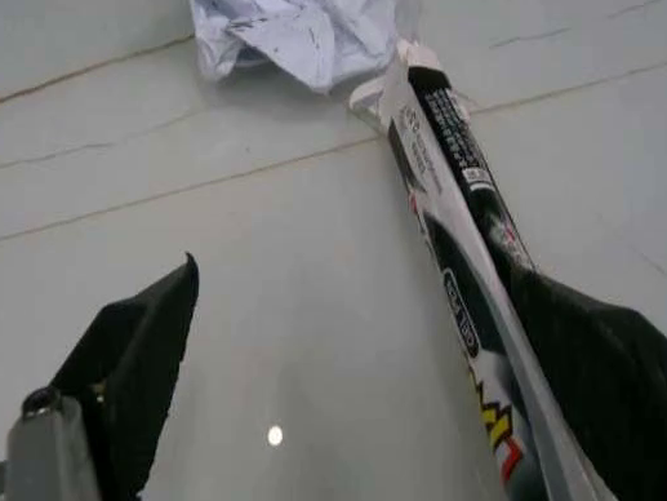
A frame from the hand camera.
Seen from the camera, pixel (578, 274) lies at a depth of 6 in.
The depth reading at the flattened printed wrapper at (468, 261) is 6 in.
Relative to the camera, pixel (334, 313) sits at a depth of 6 in.
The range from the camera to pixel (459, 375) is 6 in.
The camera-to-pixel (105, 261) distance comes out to 7 in.
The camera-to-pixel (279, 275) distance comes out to 7 in.
